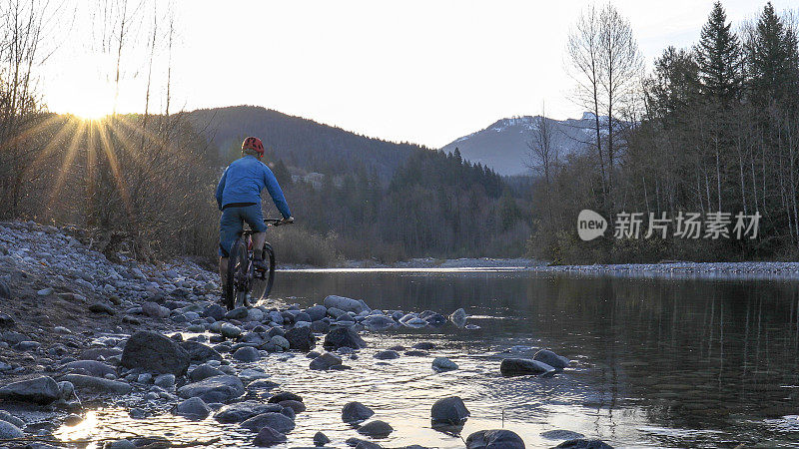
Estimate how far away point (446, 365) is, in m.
5.781
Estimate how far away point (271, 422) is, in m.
3.658
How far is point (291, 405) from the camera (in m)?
4.129
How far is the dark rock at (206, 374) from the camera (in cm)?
510.9
